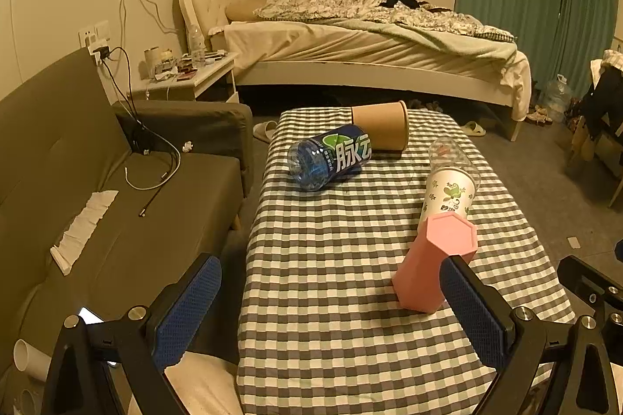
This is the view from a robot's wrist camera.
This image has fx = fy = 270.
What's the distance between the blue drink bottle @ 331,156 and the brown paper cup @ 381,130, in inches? 4.5
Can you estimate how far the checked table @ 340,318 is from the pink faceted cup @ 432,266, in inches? 4.1
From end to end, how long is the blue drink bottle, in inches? 5.0
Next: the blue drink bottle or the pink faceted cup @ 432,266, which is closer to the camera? pink faceted cup
